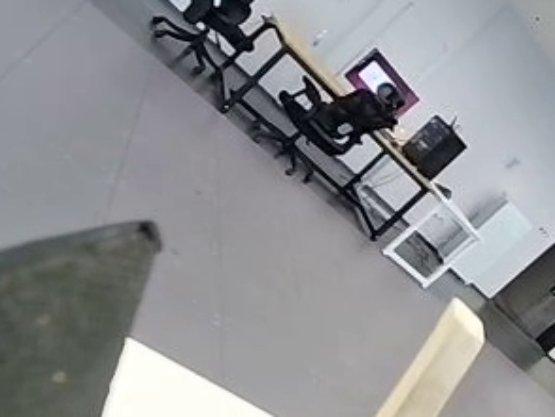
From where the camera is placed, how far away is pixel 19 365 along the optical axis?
6.7 cm

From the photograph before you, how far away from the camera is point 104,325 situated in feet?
0.271

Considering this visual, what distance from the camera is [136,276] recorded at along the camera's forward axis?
92 millimetres

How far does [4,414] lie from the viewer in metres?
0.066
